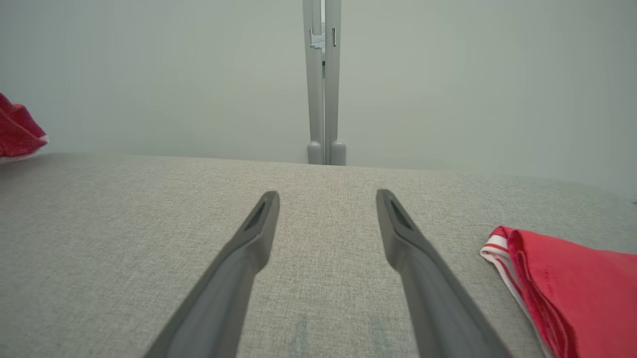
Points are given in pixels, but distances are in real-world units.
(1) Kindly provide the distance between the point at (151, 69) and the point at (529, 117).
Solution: 852 mm
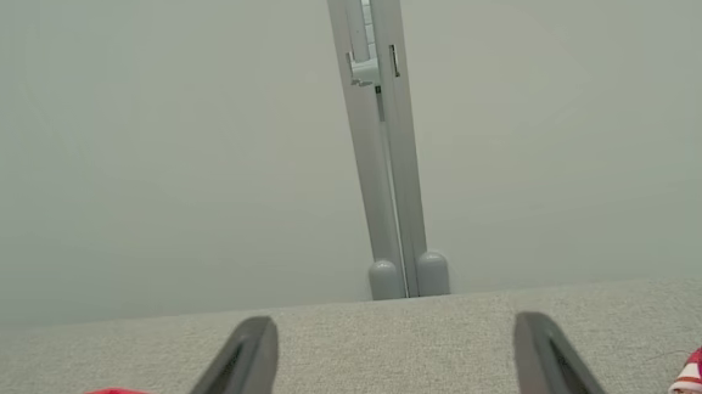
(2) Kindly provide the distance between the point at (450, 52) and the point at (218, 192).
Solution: 307 mm
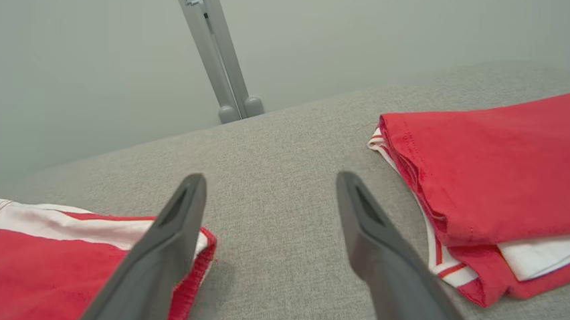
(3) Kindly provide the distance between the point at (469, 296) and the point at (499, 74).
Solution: 300 mm
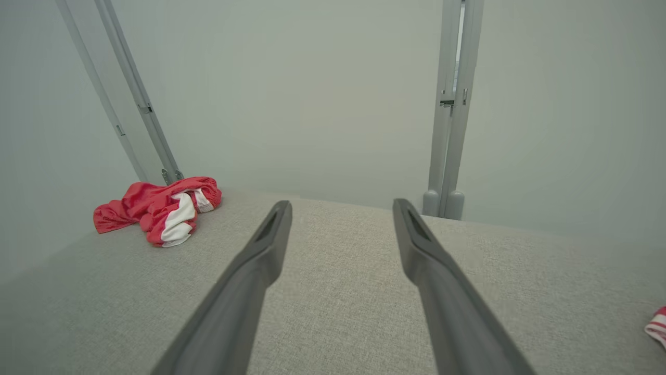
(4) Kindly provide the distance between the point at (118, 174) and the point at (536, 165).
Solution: 1136 mm
